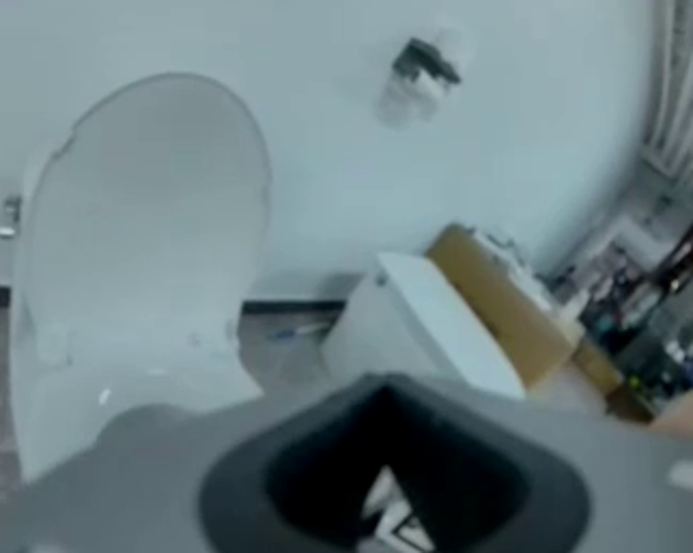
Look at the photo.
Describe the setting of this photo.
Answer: It looks like a bathroom with pale walls and a grey floor.
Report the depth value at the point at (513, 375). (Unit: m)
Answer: Roughly 1.05m
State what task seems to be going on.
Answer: The gripper seems to be working near the toilet, perhaps to move its lid or seat, but the exact task isn't clear.
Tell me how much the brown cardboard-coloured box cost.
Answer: I can't tell what it cost from a photo.
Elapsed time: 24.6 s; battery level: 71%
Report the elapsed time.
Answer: 24.6 s
